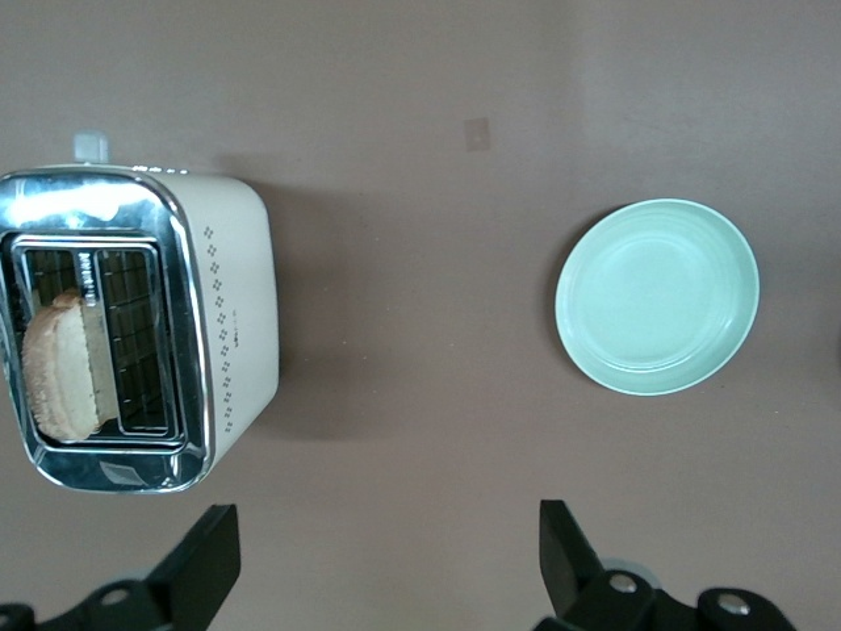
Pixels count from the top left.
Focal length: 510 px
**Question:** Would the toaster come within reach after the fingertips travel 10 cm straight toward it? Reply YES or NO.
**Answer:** NO

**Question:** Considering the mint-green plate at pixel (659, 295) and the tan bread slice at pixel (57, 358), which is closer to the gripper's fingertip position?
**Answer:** the tan bread slice

